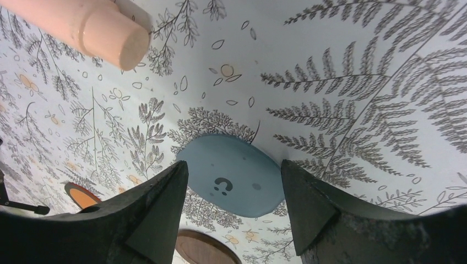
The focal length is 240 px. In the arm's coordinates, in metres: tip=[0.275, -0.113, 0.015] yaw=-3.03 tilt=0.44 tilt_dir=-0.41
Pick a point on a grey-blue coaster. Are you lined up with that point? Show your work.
Grey-blue coaster: at (234, 178)
Where the gripper would land: (241, 152)
Gap right in the picture: about -0.005 m
Gap up in the picture: about -0.028 m
Picture right, in the arm's axes = (cos(yaw), sin(yaw)) = (cos(-3.03), sin(-3.03)) = (-0.994, -0.111)
Picture up, in the arm's axes = (-sin(yaw), cos(yaw)) = (0.111, -0.994)
Move = gap right * picture right + gap up * picture up = -0.005 * (-0.994, -0.111) + (-0.028) * (0.111, -0.994) = (0.002, 0.028) m
New position = tip + move = (0.275, -0.113) + (0.002, 0.028) = (0.277, -0.085) m
Length of the move = sqrt(0.002^2 + 0.028^2) = 0.028 m
Lined up (within 0.02 m)? 0.028 >= 0.02, so no
